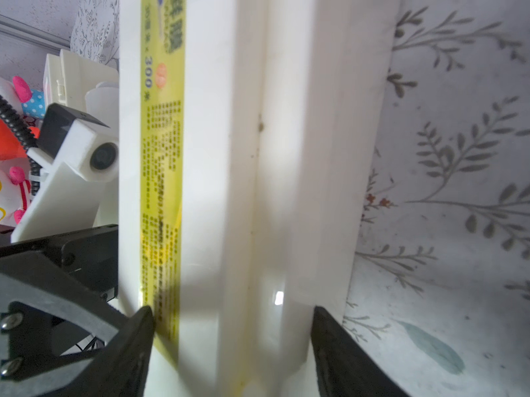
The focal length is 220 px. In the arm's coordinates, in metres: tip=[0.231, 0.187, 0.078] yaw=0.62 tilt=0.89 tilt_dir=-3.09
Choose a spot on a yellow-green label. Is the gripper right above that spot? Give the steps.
Yellow-green label: at (161, 22)
Going straight down, the gripper lands at: (233, 321)
Error right in the image ≈ -0.012 m
Error up in the image ≈ 0.109 m
Image right, in the arm's axes = (cos(yaw), sin(yaw)) = (cos(0.62), sin(0.62)) = (0.814, 0.581)
Image up, in the arm's axes = (-sin(yaw), cos(yaw)) = (-0.581, 0.814)
Move = error right × image right + error up × image up = -0.012 × (0.814, 0.581) + 0.109 × (-0.581, 0.814) = (-0.073, 0.082) m
Goal = tip + move = (0.231, 0.187) + (-0.073, 0.082) = (0.158, 0.269) m
Length of the move = √((-0.073)² + 0.082²) = 0.110 m
Lined up (within 0.02 m)? 0.110 ≥ 0.02, so no
